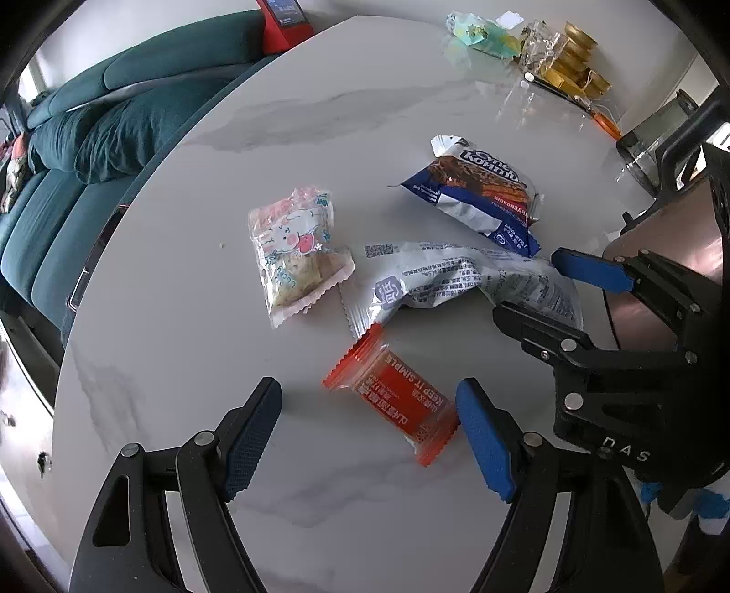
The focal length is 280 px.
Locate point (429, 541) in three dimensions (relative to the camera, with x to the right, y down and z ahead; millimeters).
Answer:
(31, 117, 102)

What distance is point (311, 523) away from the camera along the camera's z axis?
99 mm

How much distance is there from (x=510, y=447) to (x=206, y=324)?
138 mm

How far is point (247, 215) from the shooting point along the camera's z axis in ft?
0.48

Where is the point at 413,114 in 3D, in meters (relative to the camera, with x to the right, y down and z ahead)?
(0.040, -0.175, 0.205)

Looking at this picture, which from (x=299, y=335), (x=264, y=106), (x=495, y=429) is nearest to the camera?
(x=495, y=429)

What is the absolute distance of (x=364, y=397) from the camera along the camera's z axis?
11.0 cm

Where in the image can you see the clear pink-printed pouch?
(297, 251)

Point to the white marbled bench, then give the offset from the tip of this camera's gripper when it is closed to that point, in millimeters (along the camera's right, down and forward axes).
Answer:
(182, 373), offset (-91, -3, -18)

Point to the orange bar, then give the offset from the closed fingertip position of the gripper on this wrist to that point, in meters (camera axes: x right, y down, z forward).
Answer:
(392, 402), offset (0.010, 0.004, -0.020)

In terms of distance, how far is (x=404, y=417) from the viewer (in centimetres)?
10.9

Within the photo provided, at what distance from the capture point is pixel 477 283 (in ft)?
0.39

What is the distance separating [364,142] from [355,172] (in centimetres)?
3.7

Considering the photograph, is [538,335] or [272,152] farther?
[272,152]

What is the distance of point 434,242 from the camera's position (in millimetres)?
157

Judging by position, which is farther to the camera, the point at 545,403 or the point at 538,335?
the point at 545,403

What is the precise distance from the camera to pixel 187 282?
0.13 meters

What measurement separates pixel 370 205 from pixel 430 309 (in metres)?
0.07

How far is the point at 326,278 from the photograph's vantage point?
0.416 feet

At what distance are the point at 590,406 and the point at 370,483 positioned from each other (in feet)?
0.32
